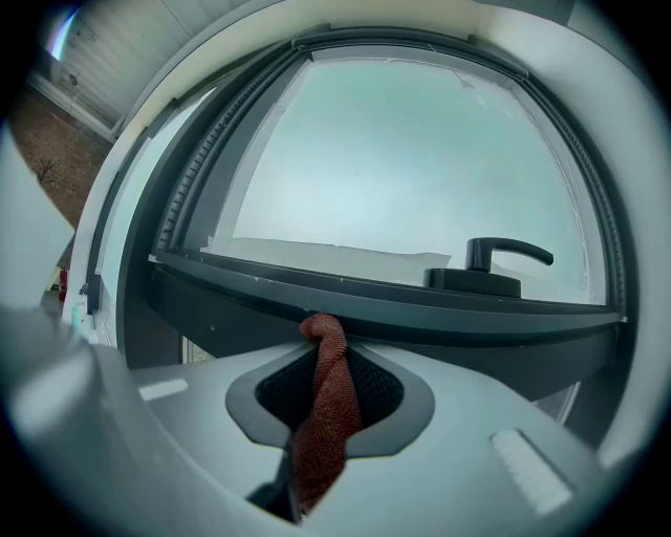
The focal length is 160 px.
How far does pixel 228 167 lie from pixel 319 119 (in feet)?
0.652

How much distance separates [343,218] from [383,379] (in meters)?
0.177

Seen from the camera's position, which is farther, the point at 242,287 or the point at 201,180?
the point at 201,180

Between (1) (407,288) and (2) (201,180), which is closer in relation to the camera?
(1) (407,288)

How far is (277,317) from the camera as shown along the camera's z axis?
0.122 m

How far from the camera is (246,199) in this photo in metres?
0.239

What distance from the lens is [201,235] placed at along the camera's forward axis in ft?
0.703

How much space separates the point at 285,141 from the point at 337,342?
1.108 feet

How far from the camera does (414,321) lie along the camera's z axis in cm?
8.8

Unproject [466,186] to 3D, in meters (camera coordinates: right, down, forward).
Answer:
(0.188, -0.111, 0.177)

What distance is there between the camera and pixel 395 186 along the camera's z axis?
7.68 inches

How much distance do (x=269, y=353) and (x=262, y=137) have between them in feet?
1.268

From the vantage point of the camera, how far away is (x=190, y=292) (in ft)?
0.474

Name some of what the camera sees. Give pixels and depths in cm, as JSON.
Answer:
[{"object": "twisted cloth", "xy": [326, 409], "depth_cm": 7.1}, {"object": "rail", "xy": [420, 306], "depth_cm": 9.0}]

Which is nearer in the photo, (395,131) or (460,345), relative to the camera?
(460,345)

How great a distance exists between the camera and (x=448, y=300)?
0.106m

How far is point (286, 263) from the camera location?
0.667 feet

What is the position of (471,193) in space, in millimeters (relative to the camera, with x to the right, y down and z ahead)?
(193, -99, 174)
